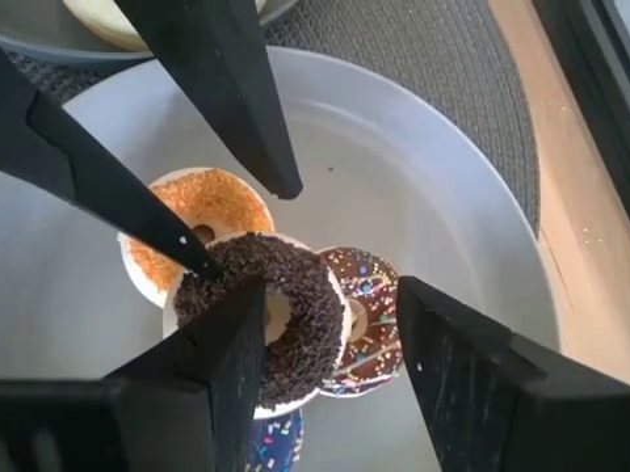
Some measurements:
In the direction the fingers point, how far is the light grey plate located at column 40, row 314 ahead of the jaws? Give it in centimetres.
2.1 cm more.
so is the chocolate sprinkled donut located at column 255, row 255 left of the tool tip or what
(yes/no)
Yes.
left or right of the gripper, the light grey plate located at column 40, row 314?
Left, as far as I can tell.
